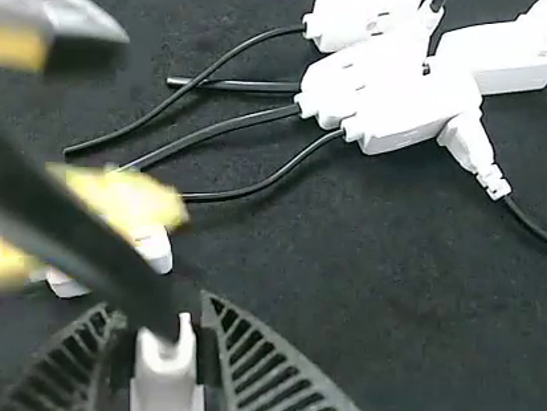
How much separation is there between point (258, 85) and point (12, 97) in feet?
0.393

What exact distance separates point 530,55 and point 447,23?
5.1 centimetres

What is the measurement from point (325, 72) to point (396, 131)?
44 millimetres

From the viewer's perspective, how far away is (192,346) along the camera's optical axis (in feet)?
0.385

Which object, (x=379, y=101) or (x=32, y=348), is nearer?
(x=32, y=348)

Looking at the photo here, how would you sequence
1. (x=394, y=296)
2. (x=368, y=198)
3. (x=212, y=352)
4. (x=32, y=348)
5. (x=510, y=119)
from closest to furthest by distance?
(x=212, y=352) < (x=32, y=348) < (x=394, y=296) < (x=368, y=198) < (x=510, y=119)

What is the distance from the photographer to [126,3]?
12.66 inches

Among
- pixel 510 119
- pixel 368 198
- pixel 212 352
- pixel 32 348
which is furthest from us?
pixel 510 119

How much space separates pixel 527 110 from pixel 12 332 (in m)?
0.253

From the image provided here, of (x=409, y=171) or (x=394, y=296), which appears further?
(x=409, y=171)

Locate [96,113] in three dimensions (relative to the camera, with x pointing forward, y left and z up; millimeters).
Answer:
(283, 85, 44)

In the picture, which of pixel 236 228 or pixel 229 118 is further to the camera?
pixel 229 118

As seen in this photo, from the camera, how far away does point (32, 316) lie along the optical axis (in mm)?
229

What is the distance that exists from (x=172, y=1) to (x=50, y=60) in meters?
0.231

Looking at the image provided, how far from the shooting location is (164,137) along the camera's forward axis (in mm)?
279

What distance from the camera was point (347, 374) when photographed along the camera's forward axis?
0.753 feet

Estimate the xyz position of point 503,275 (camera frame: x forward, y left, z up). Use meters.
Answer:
(0.257, -0.093, -0.028)

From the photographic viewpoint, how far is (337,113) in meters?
0.277

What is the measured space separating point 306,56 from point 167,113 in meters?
0.078

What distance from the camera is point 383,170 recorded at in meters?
0.279

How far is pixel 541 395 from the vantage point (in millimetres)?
232

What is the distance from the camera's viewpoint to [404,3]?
30.2 centimetres

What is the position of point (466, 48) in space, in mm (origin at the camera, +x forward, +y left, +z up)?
(298, -90, 73)
